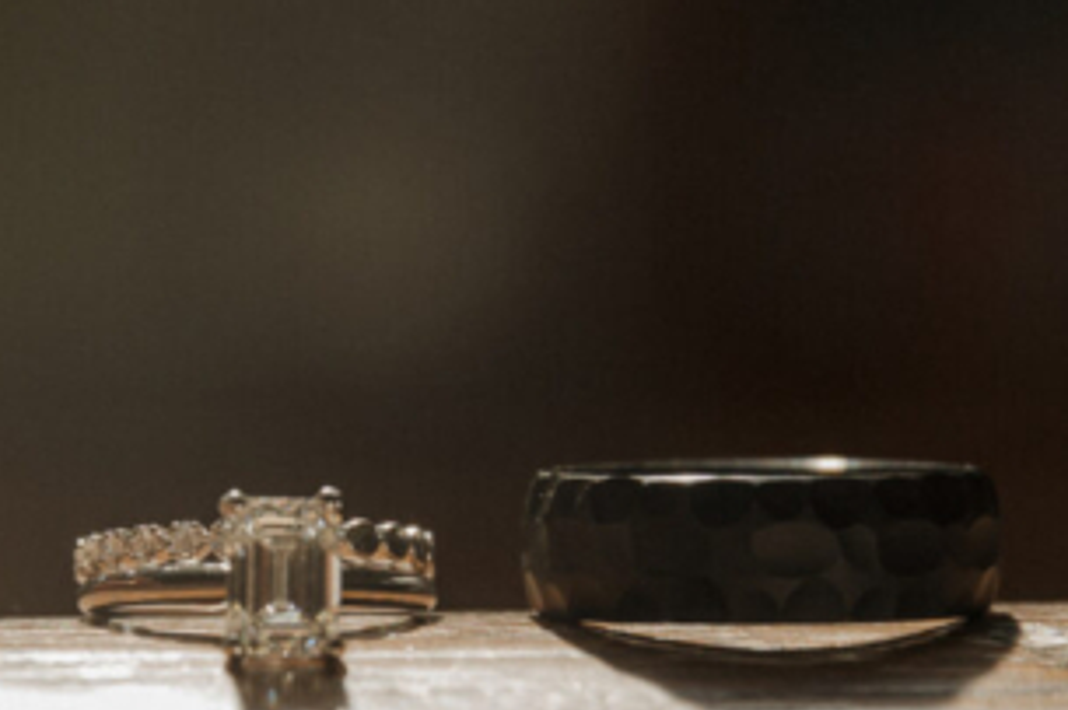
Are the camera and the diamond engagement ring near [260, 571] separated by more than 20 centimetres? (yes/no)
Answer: No.
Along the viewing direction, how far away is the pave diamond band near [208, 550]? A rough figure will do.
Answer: 10 centimetres.
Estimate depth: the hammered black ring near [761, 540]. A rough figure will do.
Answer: 8 centimetres.
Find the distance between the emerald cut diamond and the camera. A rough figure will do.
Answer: 8 centimetres.
